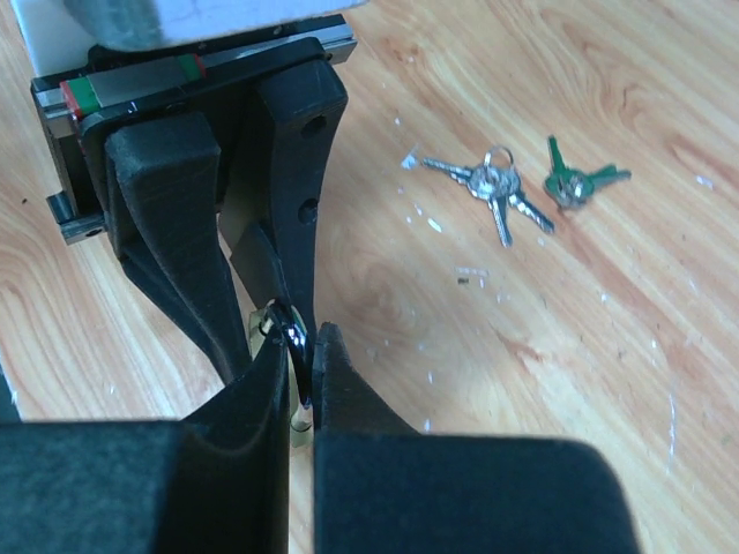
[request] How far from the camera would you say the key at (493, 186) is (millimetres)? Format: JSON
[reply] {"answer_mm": 256}
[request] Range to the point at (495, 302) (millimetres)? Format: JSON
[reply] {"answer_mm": 232}
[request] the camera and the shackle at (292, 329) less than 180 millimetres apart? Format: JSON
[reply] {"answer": true}
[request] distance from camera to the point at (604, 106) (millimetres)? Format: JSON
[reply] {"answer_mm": 282}
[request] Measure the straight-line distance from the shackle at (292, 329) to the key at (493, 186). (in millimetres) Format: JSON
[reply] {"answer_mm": 157}
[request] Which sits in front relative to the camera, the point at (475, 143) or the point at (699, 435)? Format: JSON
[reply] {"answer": "point at (699, 435)"}
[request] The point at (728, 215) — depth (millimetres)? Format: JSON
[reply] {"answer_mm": 259}
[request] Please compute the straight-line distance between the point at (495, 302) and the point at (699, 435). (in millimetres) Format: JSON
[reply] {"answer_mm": 96}
